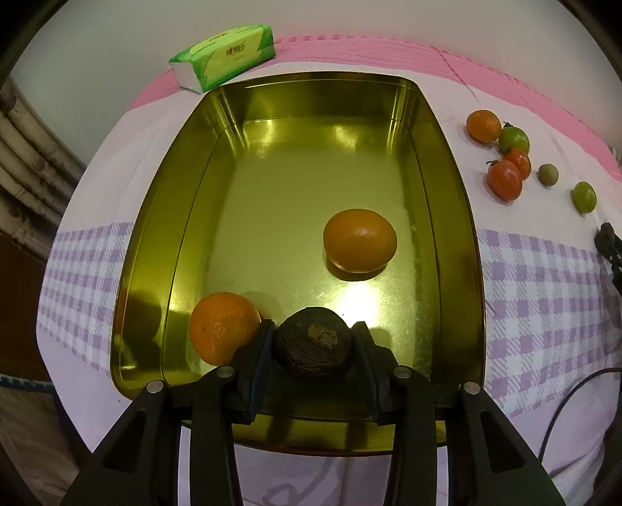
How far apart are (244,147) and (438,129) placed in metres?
0.153

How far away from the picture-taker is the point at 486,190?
15.3cm

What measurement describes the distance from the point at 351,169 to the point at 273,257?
0.281ft

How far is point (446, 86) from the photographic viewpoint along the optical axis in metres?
0.210

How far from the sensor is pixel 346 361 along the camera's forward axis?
10.0 cm

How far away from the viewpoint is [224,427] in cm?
5.1

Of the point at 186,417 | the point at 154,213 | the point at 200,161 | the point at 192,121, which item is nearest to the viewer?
the point at 186,417

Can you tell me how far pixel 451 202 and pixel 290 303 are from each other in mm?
108

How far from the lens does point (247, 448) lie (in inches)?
4.27

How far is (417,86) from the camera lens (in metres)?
0.132

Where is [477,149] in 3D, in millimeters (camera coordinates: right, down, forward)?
(159, -110, 169)

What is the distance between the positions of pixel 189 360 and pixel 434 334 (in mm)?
148

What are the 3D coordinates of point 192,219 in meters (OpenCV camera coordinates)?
(-0.089, -0.034, 0.160)

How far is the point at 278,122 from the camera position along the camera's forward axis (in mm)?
191

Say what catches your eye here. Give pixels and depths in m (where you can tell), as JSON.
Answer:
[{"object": "green tissue pack", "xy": [223, 53]}, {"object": "dark wrinkled fruit", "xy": [313, 346], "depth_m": 0.101}, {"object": "cable", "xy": [572, 393]}, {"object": "gold tin", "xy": [446, 164], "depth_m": 0.113}]

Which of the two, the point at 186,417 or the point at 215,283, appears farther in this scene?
the point at 215,283

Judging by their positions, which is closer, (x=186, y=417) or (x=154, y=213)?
(x=186, y=417)

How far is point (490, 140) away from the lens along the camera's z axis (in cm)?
15.7
